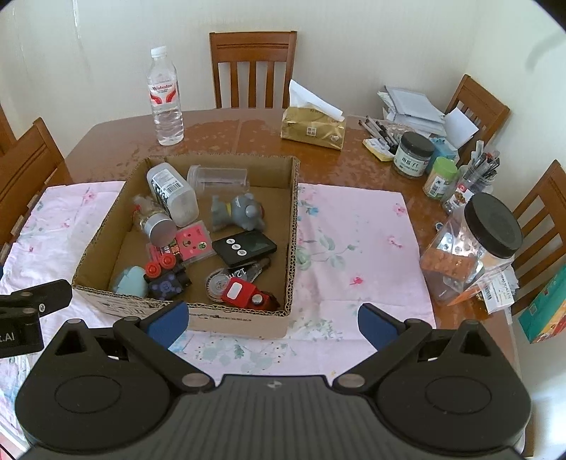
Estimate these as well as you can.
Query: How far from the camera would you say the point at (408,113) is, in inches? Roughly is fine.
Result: 36
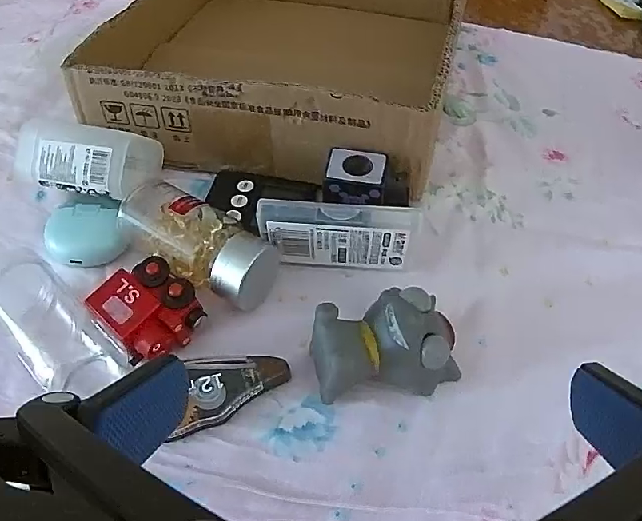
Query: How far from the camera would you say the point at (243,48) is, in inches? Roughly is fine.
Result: 19
